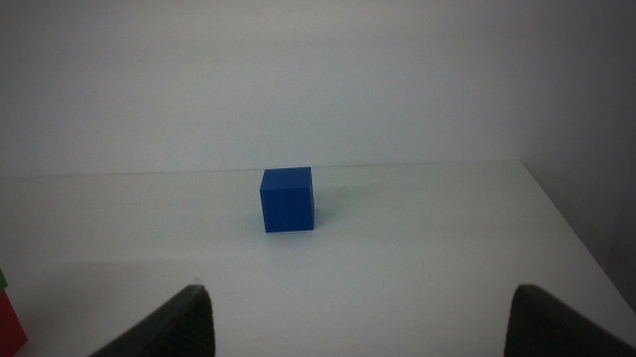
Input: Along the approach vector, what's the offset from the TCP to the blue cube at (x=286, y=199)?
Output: 35.6cm
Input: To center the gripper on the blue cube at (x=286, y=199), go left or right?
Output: left
